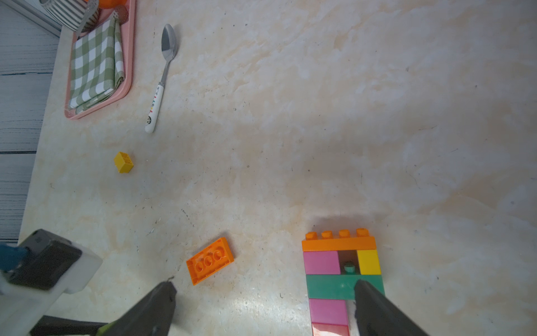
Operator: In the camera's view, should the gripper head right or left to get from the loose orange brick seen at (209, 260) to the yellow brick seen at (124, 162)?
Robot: left
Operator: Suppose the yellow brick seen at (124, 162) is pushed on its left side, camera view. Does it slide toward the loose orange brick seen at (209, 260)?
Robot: yes
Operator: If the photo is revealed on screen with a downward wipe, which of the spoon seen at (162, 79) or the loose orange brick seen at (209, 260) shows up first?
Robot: the spoon
